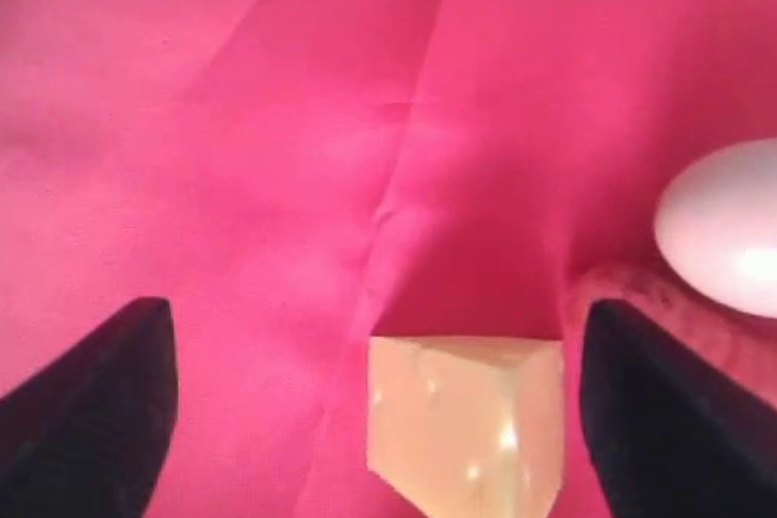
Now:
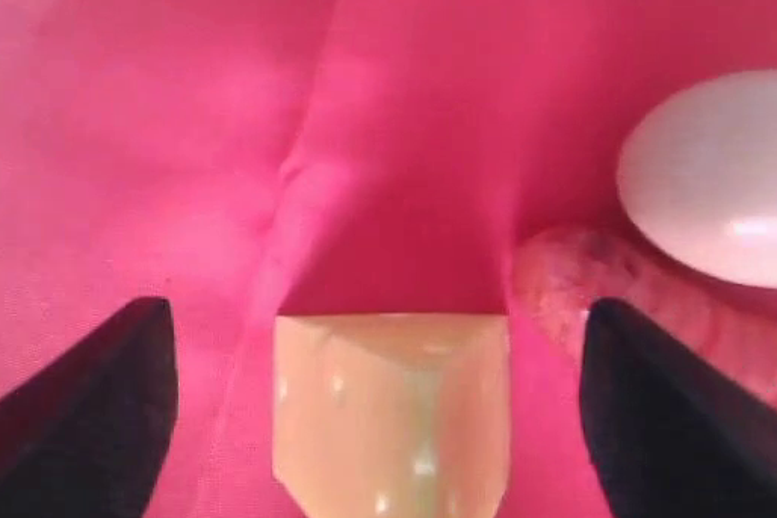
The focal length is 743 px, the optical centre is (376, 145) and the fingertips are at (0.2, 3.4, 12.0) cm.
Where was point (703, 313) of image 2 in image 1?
[725, 339]
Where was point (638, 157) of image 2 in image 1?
[672, 206]
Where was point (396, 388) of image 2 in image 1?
[484, 383]
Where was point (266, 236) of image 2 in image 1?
[363, 269]
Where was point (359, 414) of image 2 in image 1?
[451, 407]
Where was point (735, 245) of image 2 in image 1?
[752, 281]
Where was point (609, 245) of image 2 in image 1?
[648, 280]
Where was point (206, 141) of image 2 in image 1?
[314, 189]
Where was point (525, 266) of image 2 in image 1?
[578, 298]
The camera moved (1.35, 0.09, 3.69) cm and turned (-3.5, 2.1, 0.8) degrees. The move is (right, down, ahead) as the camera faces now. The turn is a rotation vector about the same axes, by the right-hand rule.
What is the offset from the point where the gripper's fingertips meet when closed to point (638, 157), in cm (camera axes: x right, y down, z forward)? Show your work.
In image 1: (672, 206)
Lens distortion: small
With the camera's turn undone = (672, 206) rotated by (3.5, -2.1, -0.8) degrees = (641, 156)
Parallax in x = 641 - 638 = 3 px, too small to triangulate
Depth ≈ 14.4 cm
Right of the camera = (x - centre x) × depth / focal length = (638 - 376) × 14.4 / 743 = 5.1 cm
Down from the camera = (y - centre y) × depth / focal length = (157 - 145) × 14.4 / 743 = 0.2 cm
From the fingertips = (right, down, depth) - fingertips = (5.1, 0.2, 14.4) - (0.2, 3.4, 12.0) = (4.9, -3.2, 2.4) cm
Between the fingers? no
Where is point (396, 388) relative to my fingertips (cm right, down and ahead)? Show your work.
In image 1: (484, 383)
Lens distortion: small
With the camera's turn undone = (484, 383) rotated by (3.5, -2.1, -0.8) degrees = (458, 332)
Parallax in x = 458 - 396 = 62 px
Pixels from centre = 458 - 376 = 82 px
Depth = (focal length × move right - pixels from centre × move ahead) / parallax = (743 × 1.35 - 82 × 3.69) / 62 = (1003.05 - 302.58) / 62 = 700.47 / 62 = 11.3 cm
Right of the camera = (x - centre x) × depth / focal length = (396 - 376) × 11.3 / 743 = 0.3 cm
Down from the camera = (y - centre y) × depth / focal length = (388 - 145) × 11.3 / 743 = 3.7 cm
From the fingertips = (right, down, depth) - fingertips = (0.3, 3.7, 11.3) - (0.2, 3.4, 12.0) = (0.1, 0.3, -0.7) cm
Between the fingers? yes
